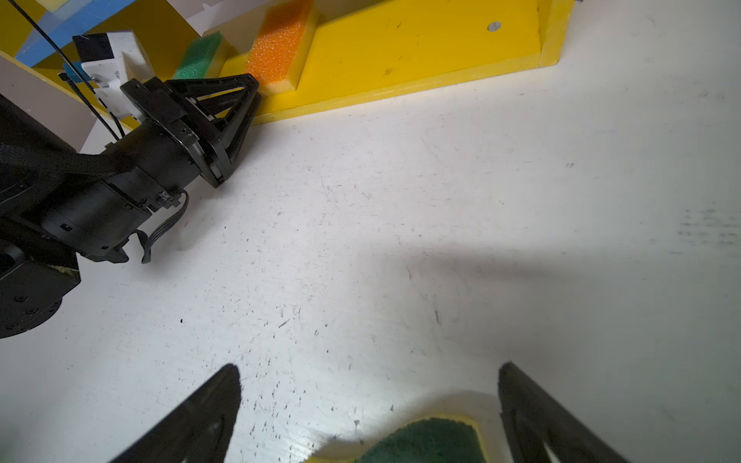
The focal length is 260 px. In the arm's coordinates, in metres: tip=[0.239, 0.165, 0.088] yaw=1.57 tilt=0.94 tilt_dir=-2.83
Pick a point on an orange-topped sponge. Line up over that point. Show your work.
Orange-topped sponge: at (276, 56)
Spot straight below the gripper: (416, 363)
Gap right in the image ~ -0.124 m
Gap up in the image ~ 0.284 m
Image right, in the arm's axes = (cos(yaw), sin(yaw)) = (cos(1.57), sin(1.57)) = (0.001, 1.000)
Image up, in the arm's axes = (-sin(yaw), cos(yaw)) = (-1.000, 0.001)
Move = gap right * image right + gap up * image up = -0.124 * (0.001, 1.000) + 0.284 * (-1.000, 0.001) = (-0.284, -0.124) m
Target = tip + move = (0.239, 0.165) + (-0.284, -0.124) = (-0.045, 0.041) m
Length of the move = sqrt((-0.284)**2 + (-0.124)**2) = 0.310 m
Lined up before the move (within 0.02 m)? 0.310 >= 0.02, so no
